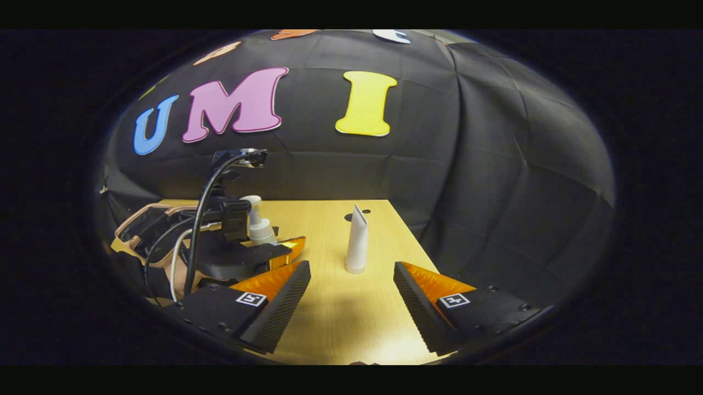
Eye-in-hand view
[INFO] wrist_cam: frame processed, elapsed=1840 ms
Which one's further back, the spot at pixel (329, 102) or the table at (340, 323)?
the spot at pixel (329, 102)
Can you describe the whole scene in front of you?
My two black and orange gripper fingers are open over a light wooden table, with a white tube standing upright between them. To the left is another device with black cables and an orange-tipped finger, near a white bottle. Behind the table hangs a black cloth with colourful letters on it.
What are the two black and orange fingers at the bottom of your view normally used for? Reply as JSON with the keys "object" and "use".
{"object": "gripper fingers", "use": "grasping and holding objects"}
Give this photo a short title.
Gripper Facing a White Tube
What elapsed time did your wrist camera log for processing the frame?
The logged elapsed time was 1840 ms.
